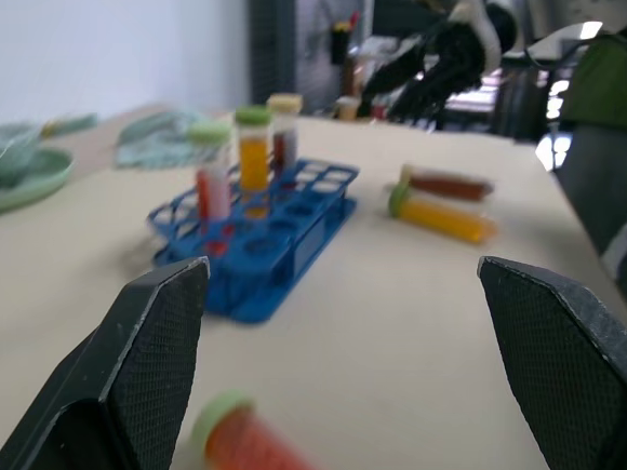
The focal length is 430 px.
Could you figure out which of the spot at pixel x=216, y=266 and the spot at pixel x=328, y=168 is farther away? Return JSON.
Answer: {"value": "spot at pixel x=328, y=168"}
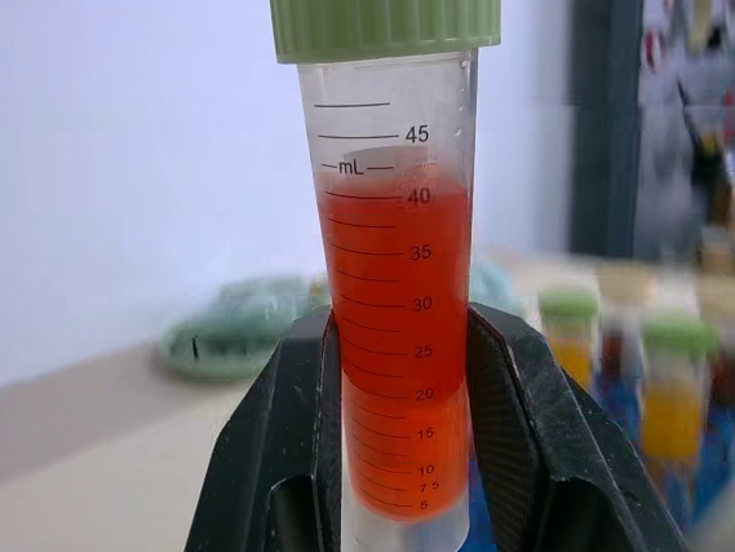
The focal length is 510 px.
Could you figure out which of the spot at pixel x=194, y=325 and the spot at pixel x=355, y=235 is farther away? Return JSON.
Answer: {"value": "spot at pixel x=194, y=325"}
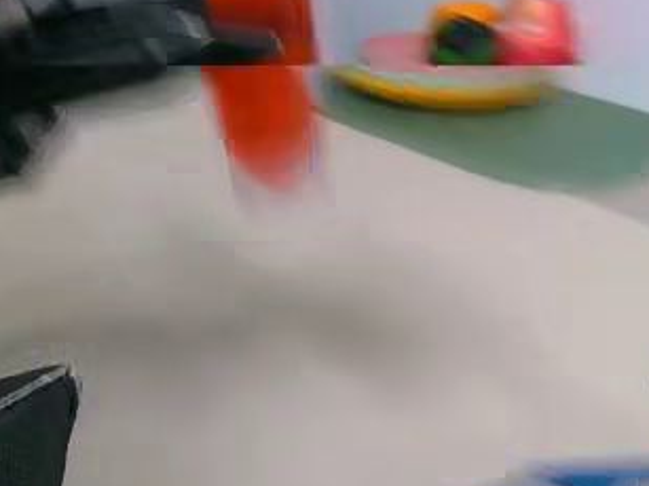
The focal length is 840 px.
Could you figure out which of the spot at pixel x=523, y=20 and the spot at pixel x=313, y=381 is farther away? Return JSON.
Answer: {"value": "spot at pixel x=523, y=20"}
